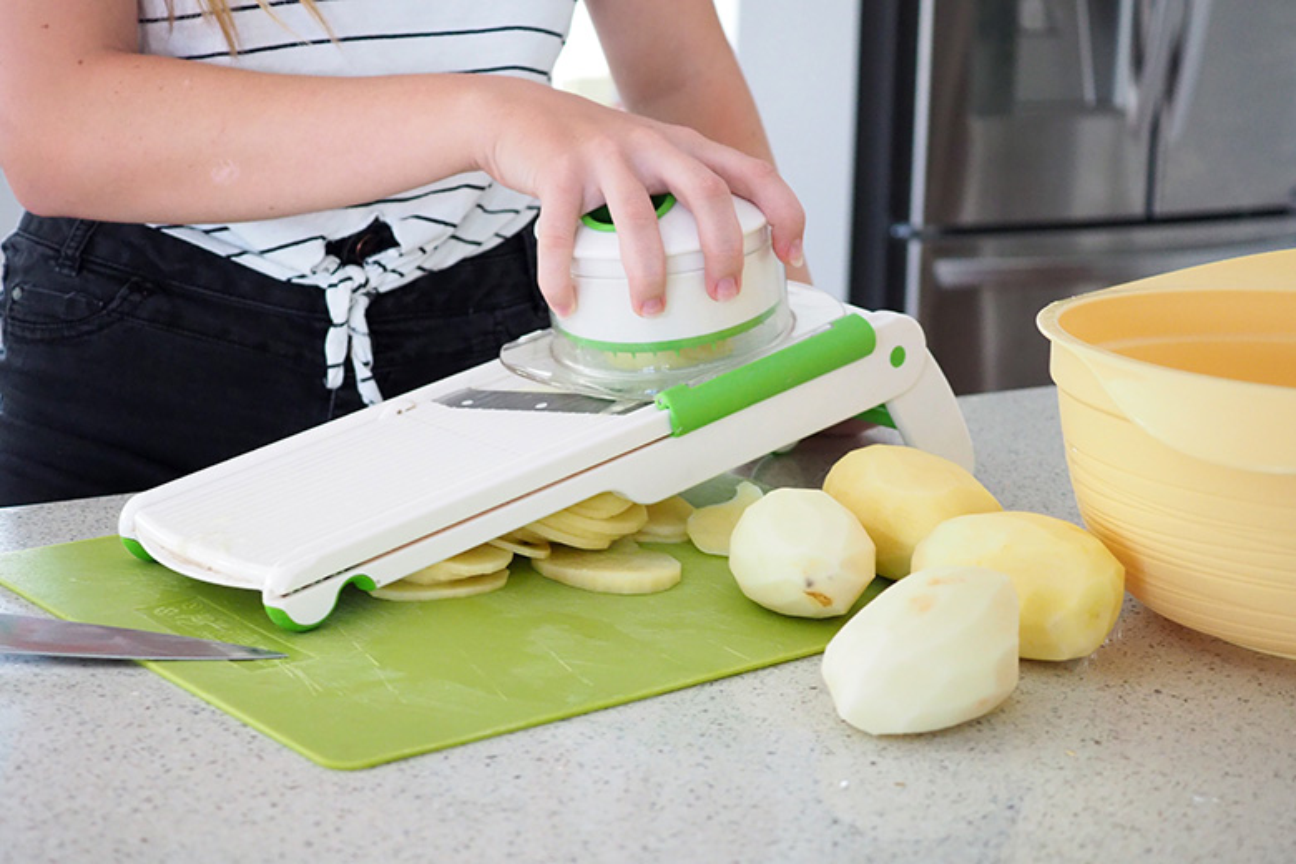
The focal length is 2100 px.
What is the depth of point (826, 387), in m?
1.010
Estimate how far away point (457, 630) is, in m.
0.904
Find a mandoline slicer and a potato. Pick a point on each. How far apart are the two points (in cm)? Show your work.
Mandoline slicer: pixel (525, 461), depth ≈ 93.3 cm
Potato: pixel (1039, 575), depth ≈ 85.8 cm
Difference in the image plane ≈ 21.9 cm
Depth difference = 93.3 - 85.8 = 7.5 cm
Straight-line distance = √(difference in the image plane² + depth difference²) = √(21.9² + 7.5²) = 23.1 cm
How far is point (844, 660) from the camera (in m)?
0.824
